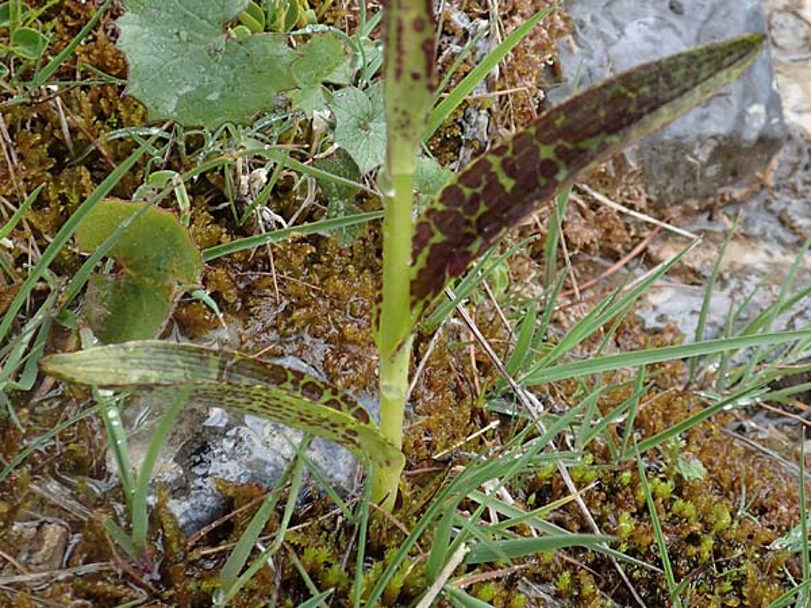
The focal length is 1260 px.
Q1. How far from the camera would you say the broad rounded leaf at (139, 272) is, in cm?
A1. 28.8

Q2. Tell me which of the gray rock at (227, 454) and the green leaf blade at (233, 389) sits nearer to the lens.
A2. green leaf blade

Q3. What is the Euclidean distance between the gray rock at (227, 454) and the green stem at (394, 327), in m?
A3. 0.071

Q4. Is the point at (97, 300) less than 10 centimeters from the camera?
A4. No

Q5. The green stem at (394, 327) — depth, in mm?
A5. 236

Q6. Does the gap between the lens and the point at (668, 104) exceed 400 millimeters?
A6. No

